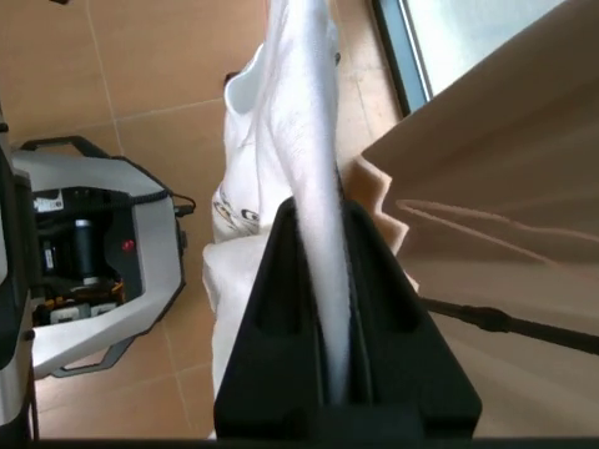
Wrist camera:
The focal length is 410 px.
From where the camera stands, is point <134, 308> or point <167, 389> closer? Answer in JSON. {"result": "point <134, 308>"}
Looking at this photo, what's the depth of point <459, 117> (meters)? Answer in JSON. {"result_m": 0.862}
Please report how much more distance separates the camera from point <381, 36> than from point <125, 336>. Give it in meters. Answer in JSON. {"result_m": 0.424}
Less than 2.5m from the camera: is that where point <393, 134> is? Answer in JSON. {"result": true}
